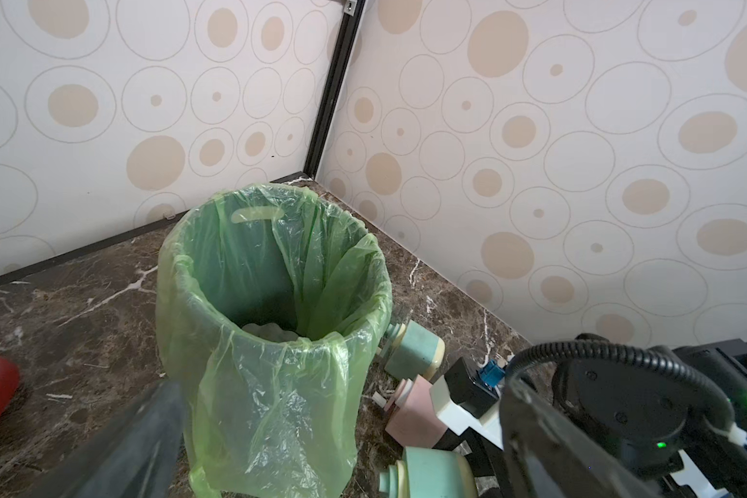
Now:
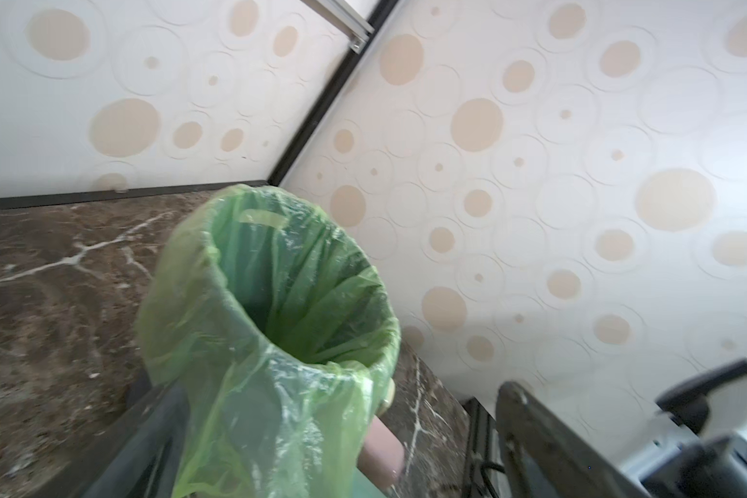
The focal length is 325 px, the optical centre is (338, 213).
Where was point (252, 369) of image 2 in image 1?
[221, 356]
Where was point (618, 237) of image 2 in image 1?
[710, 122]
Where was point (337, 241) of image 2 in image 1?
[332, 217]
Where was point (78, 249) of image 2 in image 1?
[139, 275]
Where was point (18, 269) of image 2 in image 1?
[96, 301]
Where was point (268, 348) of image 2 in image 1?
[230, 334]
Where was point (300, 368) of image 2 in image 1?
[263, 348]
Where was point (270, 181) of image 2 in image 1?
[306, 171]
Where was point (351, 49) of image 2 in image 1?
[345, 14]
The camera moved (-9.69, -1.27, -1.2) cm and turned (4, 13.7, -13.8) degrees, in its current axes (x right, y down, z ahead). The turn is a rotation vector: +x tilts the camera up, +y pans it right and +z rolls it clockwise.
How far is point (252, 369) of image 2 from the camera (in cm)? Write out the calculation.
Match in image 1: (221, 356)
Lens distortion: small, but non-square pixels can throw off triangulation
Estimated depth: about 19.7 cm
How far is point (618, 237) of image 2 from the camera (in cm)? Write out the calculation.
Match in image 1: (710, 122)
Lens distortion: small
Corrected for the turn = (710, 122) rotated by (-4, -13.7, 13.8) degrees = (571, 226)
Shift in x = 571 - 618 = -47 px
Pixels from centre = 571 - 338 = 233 px
Depth = (focal length * move right - pixels from centre * move ahead) / shift = (325 * (-9.69) - 233 * (-1.2)) / (-47) = (-3149.25 - (-279.6)) / (-47) = -2869.65 / (-47) = 61.1 cm
